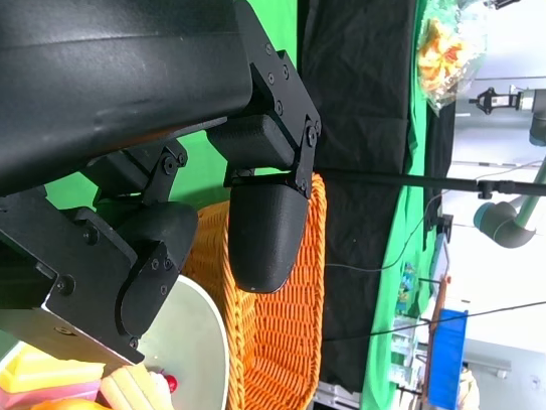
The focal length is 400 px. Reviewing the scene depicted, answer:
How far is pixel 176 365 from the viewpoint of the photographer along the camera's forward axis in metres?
0.305

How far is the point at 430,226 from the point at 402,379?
0.511m

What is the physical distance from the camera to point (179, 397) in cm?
30.2

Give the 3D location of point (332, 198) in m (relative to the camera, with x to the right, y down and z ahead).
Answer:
(0.144, -0.014, 0.971)

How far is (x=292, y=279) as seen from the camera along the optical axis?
19.33 inches

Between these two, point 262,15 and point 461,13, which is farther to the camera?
point 461,13

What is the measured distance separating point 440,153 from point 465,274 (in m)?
1.057

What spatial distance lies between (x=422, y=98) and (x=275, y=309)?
65.6cm

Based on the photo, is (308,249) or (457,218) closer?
(308,249)

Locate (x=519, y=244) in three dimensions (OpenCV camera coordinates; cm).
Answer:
(84.9, 13.6, 136.8)

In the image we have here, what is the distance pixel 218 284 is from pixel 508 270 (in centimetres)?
199.1

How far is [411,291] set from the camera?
3.641 ft

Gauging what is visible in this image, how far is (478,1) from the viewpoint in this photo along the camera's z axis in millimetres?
803

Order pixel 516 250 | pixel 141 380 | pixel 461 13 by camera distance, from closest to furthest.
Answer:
pixel 141 380
pixel 461 13
pixel 516 250

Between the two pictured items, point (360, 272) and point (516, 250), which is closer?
point (360, 272)

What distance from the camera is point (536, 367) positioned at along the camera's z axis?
142.3 centimetres

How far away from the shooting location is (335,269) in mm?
1012

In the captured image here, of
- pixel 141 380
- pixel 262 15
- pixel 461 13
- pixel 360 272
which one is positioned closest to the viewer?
pixel 141 380

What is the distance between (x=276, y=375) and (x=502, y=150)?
1432mm

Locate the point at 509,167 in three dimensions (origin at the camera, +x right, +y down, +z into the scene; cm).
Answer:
(93.3, -14.6, 157.4)

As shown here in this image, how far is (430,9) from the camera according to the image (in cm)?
79.9

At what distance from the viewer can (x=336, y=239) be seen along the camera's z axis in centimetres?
99.0

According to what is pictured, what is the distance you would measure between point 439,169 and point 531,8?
762 mm
